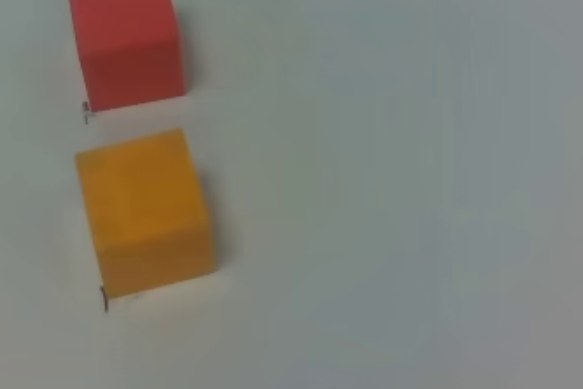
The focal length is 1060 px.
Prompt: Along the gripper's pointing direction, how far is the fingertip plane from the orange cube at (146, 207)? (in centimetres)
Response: About 22.6cm along the axis.

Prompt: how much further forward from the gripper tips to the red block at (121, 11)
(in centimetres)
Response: Around 30.2cm to go.

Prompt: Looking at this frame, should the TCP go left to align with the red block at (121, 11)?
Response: Yes.

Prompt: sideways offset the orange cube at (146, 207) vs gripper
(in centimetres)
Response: Roughly 1.4cm to the left.

